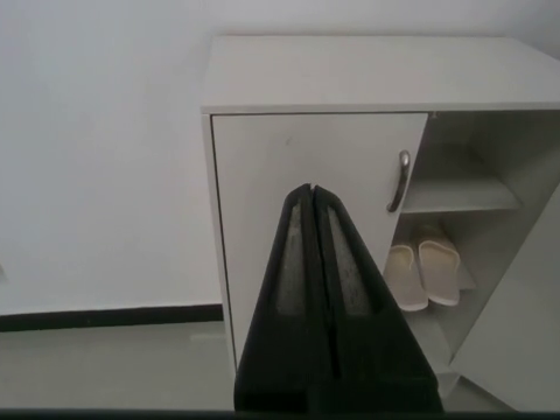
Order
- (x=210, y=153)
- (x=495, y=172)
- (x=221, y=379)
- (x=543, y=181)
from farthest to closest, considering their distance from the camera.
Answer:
(x=221, y=379), (x=495, y=172), (x=543, y=181), (x=210, y=153)

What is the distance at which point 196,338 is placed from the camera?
3.501 feet

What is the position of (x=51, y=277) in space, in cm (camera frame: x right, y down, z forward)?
(-57.4, 16.9, 95.6)

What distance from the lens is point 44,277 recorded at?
95.4cm

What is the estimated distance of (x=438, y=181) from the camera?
2.298 ft

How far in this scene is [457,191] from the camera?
67.9cm

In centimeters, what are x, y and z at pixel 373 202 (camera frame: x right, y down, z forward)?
(12.8, -1.0, 52.1)

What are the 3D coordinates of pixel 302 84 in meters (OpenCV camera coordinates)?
(0.027, -0.151, 0.462)

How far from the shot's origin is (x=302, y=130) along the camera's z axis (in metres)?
0.438

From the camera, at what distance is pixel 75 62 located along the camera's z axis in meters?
0.652

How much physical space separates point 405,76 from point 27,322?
1.126 meters

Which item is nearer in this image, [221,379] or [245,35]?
[245,35]

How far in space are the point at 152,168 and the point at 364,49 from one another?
1.539ft

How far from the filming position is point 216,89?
44.0 centimetres

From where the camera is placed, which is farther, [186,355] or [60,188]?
[186,355]

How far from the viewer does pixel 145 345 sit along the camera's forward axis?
1.046 meters

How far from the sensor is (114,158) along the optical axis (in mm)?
766

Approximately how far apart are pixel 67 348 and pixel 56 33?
2.665 feet

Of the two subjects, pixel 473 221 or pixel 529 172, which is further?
pixel 473 221

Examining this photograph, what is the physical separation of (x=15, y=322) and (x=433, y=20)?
123.7 centimetres

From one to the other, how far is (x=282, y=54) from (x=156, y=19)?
23.0cm

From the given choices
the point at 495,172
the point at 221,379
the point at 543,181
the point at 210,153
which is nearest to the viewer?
the point at 210,153

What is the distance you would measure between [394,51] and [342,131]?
0.752 feet
